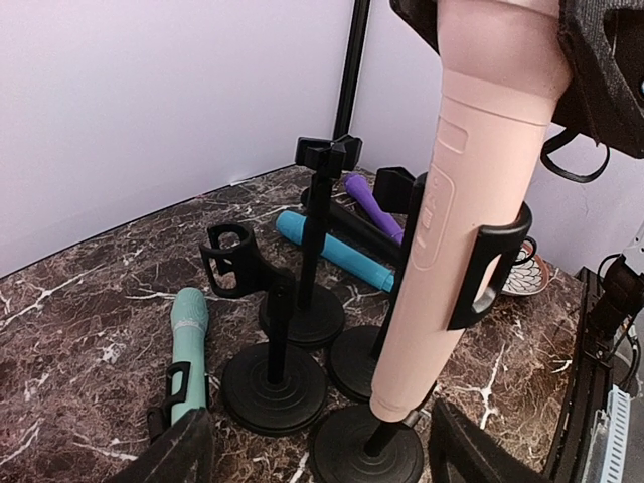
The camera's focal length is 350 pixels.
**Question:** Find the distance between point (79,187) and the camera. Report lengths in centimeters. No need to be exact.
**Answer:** Roughly 48 cm

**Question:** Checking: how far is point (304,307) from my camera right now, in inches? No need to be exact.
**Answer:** Roughly 16 in

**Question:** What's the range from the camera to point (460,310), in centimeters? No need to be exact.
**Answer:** Roughly 13 cm

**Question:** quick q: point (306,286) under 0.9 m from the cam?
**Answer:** Yep

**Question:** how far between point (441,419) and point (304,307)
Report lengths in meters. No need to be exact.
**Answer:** Roughly 0.34 m

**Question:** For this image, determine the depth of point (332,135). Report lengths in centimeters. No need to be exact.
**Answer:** Roughly 95 cm

